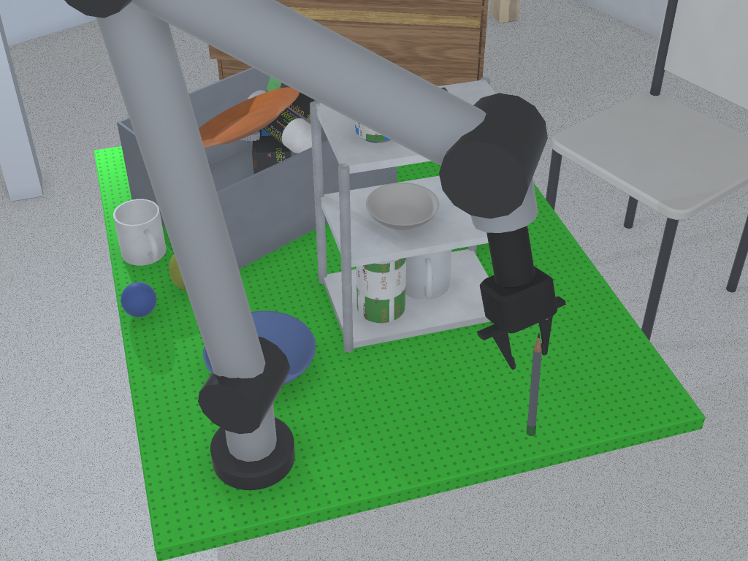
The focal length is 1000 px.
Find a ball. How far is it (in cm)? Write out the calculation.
Position in the image: (138, 299)
Endpoints: (120, 299), (155, 299)
Size in the image = 155 - 120 = 35 px
Real size ≈ 5.5 cm
Distance = focal length × real size / size in the image = 1000 × 5.5 / 35 = 157.1 cm
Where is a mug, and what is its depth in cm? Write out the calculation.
Position in the image: (142, 237)
Endpoints: (133, 199), (146, 264)
Size in the image = √((146 - 133)² + (264 - 199)²) = 66 px
Real size ≈ 11.6 cm
Distance = focal length × real size / size in the image = 1000 × 11.6 / 66 = 175.8 cm
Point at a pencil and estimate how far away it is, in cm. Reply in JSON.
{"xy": [534, 388], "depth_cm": 113.2}
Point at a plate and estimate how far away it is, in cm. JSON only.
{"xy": [247, 117], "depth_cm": 184.0}
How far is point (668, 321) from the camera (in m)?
2.749
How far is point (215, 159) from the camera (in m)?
1.970
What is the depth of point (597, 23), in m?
4.133
